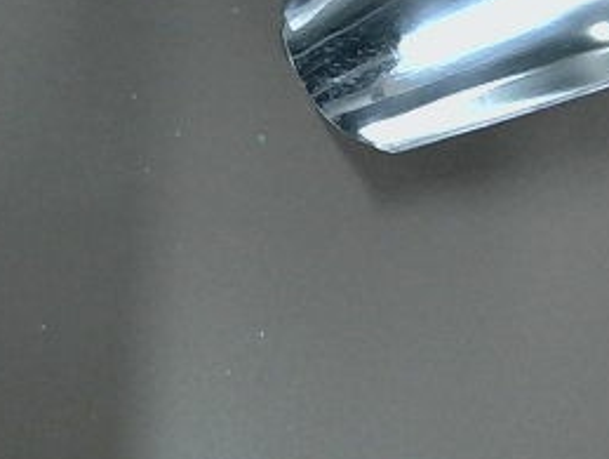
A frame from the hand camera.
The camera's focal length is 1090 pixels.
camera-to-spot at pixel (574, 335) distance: 35.8 centimetres
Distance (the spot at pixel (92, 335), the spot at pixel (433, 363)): 11.0 centimetres
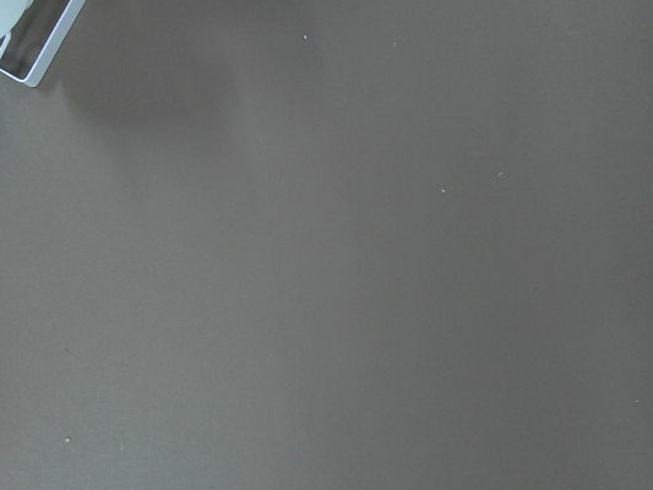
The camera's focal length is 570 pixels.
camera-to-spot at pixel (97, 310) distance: 38.3 centimetres
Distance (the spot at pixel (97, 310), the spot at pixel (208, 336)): 7.8 centimetres
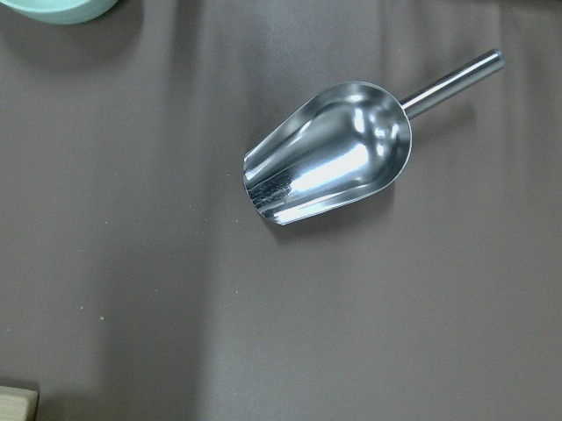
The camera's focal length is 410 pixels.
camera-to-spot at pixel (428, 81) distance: 38.5 centimetres
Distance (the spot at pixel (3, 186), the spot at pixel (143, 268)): 14.4 centimetres
